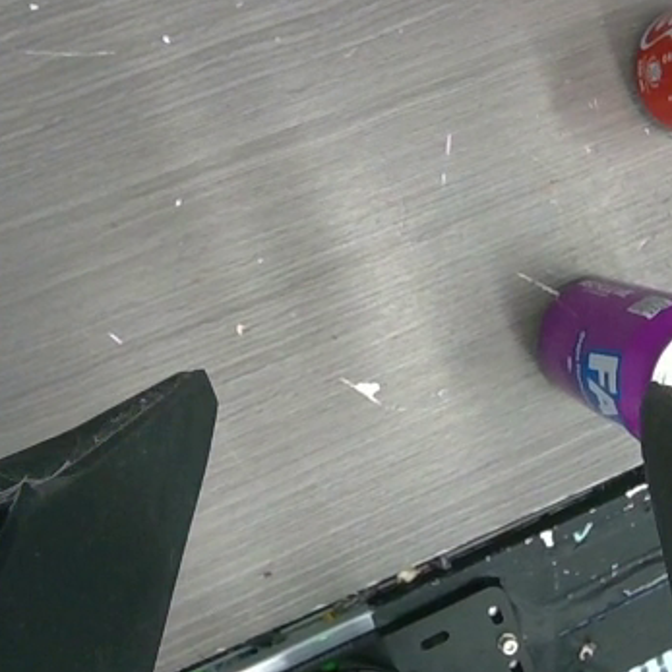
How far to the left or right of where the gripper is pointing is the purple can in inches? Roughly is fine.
I'd say 3 inches right.
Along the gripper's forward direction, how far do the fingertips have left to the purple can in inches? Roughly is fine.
About 3 inches along the axis.
